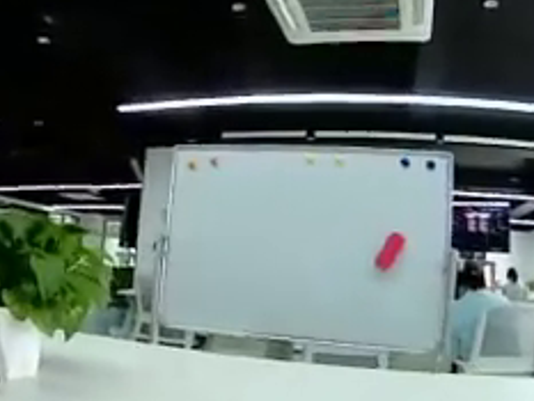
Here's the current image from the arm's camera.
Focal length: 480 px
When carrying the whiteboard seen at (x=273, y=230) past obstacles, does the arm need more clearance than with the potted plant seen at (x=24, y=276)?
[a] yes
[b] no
a

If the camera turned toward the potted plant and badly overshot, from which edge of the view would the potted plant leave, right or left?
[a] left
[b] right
b

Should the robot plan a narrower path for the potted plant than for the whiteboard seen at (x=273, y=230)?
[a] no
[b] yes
b

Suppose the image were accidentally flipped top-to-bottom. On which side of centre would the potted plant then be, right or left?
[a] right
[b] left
b

